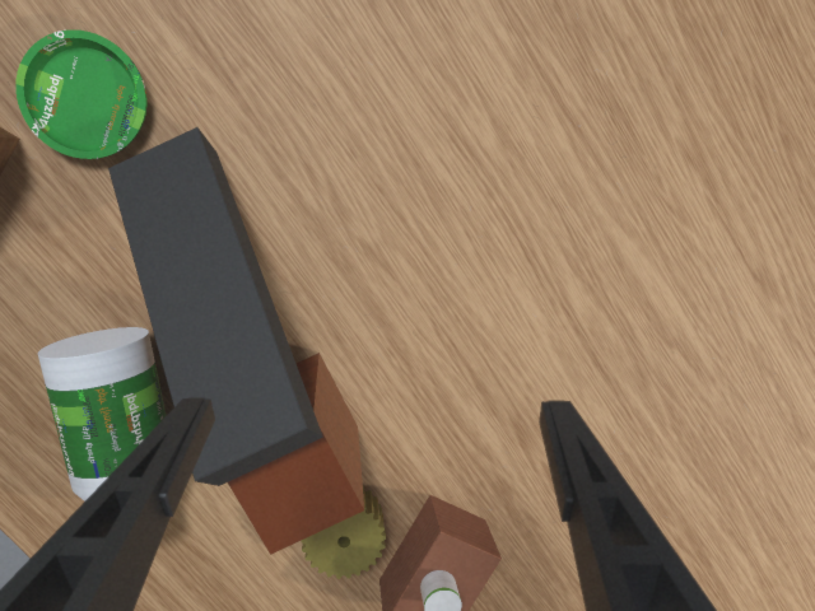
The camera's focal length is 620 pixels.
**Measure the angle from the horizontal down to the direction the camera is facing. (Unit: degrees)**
76

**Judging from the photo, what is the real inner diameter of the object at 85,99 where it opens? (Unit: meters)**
0.049

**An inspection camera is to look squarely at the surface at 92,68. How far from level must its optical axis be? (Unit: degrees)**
90

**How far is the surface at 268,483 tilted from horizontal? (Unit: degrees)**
0

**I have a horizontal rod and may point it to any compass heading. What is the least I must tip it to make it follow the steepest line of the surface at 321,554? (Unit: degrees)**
0

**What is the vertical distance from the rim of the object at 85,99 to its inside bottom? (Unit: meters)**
0.007

